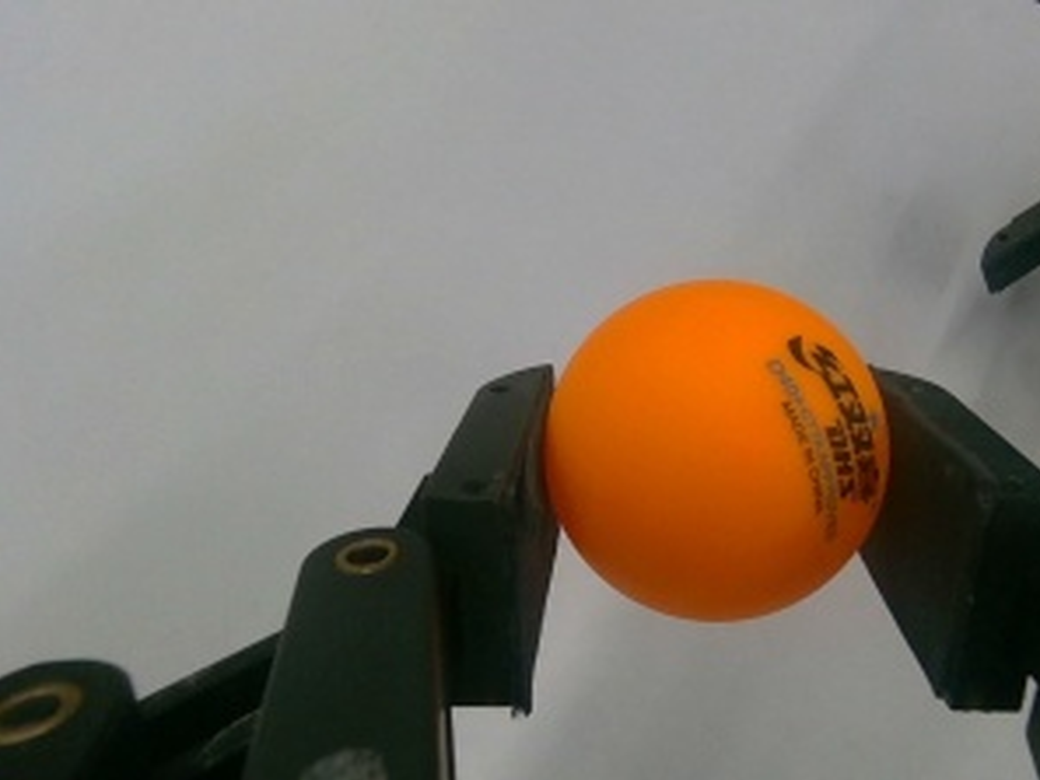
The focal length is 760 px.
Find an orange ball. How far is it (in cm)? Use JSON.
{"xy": [716, 435], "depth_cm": 8.2}
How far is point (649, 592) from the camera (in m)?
0.089
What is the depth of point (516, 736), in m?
0.196
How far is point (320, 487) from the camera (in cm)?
21.0
